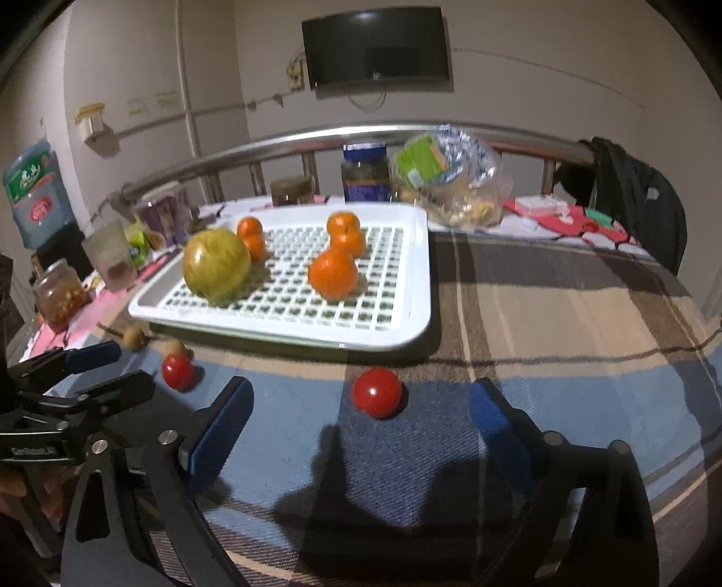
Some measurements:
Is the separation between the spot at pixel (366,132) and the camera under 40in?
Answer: yes
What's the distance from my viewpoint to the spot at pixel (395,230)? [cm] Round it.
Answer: It's about 35cm away.
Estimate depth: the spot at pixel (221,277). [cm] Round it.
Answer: About 24cm from the camera.
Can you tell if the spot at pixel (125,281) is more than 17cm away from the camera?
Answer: yes
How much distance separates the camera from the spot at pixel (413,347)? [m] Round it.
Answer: Looks like 0.21m.
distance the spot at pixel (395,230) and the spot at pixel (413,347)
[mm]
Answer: Straight line: 194mm.
